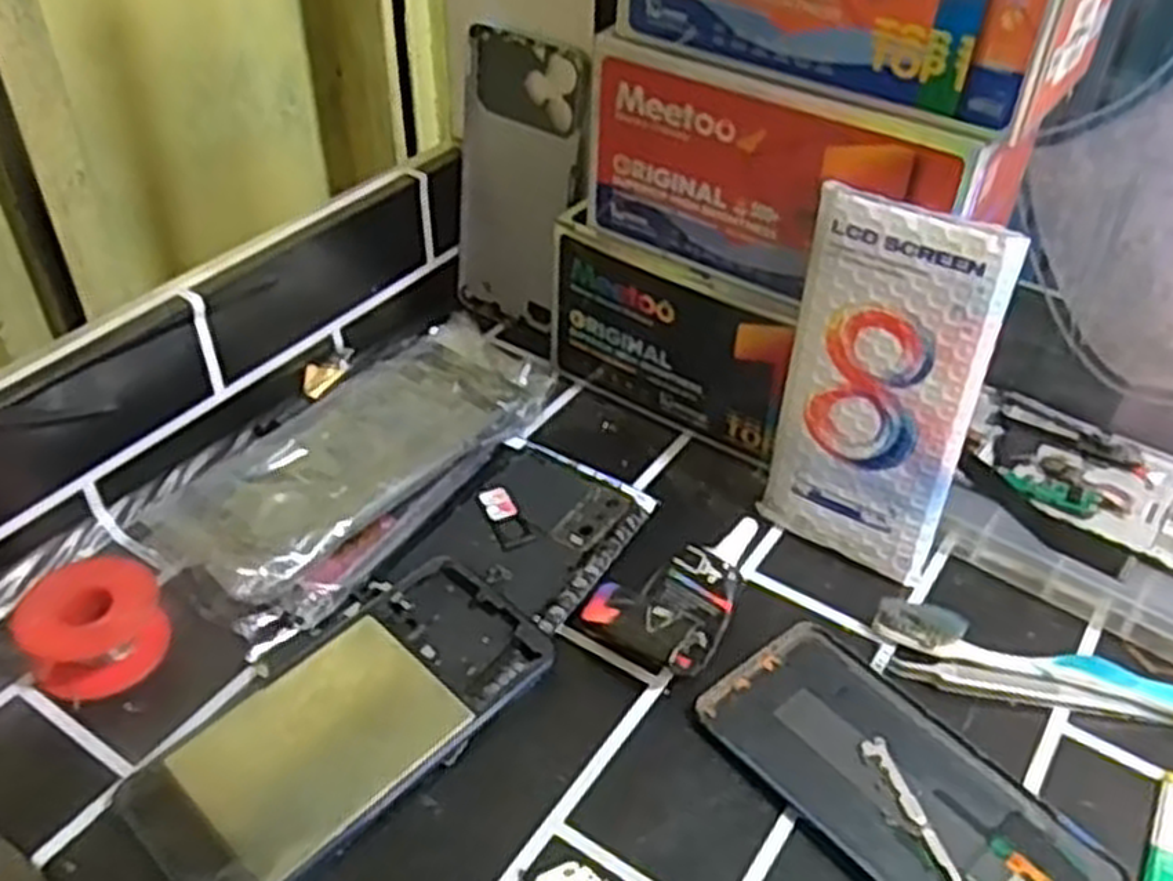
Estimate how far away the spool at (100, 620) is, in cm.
42.8
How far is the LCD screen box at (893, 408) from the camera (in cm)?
44.2
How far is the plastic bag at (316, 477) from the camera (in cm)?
50.1
